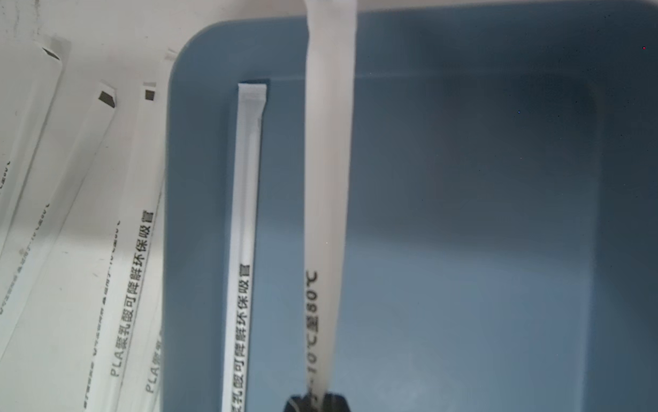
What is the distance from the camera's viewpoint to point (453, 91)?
6.38 inches

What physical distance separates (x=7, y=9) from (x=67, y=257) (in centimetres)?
13.9

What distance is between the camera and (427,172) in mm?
164

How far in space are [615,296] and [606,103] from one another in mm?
69

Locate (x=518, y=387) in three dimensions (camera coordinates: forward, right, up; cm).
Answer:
(16.0, 8.1, -7.3)

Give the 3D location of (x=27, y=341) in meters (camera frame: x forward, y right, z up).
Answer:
(0.199, -0.178, -0.074)

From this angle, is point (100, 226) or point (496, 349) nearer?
point (496, 349)

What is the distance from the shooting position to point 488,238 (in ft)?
0.528

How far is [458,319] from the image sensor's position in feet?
0.534

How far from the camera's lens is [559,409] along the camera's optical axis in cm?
15.8

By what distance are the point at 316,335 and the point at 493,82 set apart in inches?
5.01

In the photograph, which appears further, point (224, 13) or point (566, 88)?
point (224, 13)

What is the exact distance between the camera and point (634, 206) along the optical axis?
0.452 feet

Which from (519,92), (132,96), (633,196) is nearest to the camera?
(633,196)

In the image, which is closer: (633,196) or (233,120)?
(633,196)

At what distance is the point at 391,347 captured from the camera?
0.167 m

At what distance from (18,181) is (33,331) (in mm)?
82

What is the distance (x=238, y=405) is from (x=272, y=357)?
0.028 metres

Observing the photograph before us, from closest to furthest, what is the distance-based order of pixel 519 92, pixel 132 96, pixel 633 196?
pixel 633 196 < pixel 519 92 < pixel 132 96

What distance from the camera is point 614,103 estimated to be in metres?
0.147

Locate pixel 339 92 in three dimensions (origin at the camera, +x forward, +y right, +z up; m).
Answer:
(0.092, 0.002, 0.027)

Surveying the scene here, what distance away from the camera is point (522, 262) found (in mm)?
159

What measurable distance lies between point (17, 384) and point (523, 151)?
29.6 centimetres
